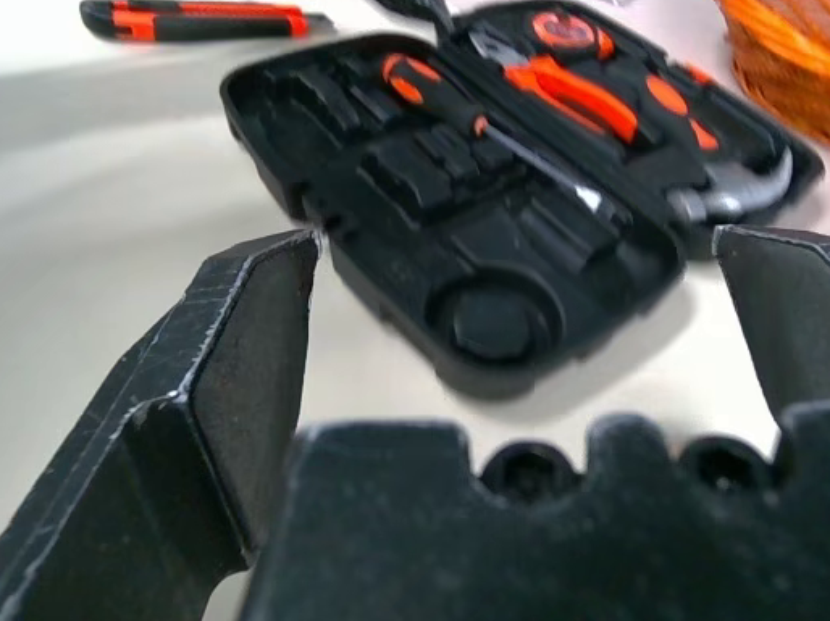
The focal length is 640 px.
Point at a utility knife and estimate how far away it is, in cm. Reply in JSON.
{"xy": [202, 15], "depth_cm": 40.6}
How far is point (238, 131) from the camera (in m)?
0.317
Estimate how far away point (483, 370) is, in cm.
24.5
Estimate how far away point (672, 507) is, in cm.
4.5
